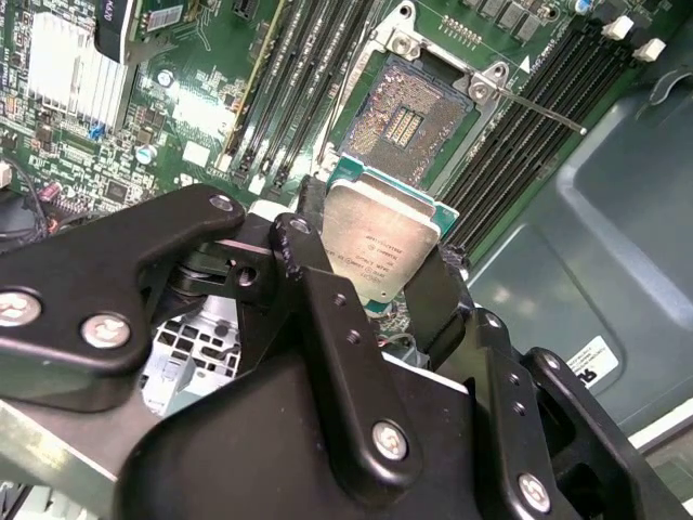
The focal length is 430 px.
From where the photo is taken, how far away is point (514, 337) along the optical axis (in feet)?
0.735

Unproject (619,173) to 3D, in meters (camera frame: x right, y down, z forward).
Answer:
(0.135, -0.041, 0.208)

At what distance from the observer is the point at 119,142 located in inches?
9.36

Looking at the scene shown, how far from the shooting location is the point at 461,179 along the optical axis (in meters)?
0.245

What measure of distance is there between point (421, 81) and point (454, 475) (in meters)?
0.193

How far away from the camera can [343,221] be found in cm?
14.7

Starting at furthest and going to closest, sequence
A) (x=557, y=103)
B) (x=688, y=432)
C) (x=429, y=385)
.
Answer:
(x=557, y=103) > (x=688, y=432) > (x=429, y=385)

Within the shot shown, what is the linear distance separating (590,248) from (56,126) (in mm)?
284

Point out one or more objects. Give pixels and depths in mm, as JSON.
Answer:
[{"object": "cpu", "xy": [379, 245], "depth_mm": 150}, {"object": "thin metal locking lever", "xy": [550, 114], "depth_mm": 225}]

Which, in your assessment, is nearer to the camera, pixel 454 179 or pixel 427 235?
pixel 427 235

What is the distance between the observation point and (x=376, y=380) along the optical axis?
0.071 metres

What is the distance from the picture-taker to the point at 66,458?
56 millimetres

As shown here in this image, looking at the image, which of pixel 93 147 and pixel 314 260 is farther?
pixel 93 147

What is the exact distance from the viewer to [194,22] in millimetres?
204

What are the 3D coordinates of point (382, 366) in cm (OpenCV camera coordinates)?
(0.7, 1.9, 7.6)

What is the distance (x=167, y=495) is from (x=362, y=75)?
206 millimetres

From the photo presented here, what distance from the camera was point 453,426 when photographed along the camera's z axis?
0.081 meters

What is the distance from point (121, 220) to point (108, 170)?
19.5 cm
